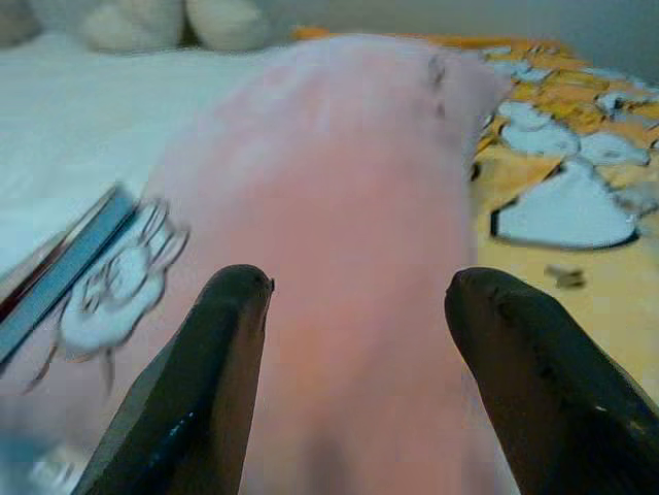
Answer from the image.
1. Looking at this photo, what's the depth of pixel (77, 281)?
approximately 19.8 centimeters
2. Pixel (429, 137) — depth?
approximately 24.5 centimeters
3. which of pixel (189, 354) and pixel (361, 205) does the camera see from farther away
pixel (361, 205)
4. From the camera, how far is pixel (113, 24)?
approximately 88.4 centimeters
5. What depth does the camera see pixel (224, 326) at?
approximately 7.1 centimeters
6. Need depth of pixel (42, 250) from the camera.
approximately 20.3 centimeters
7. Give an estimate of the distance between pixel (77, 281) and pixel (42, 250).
approximately 2.5 centimeters
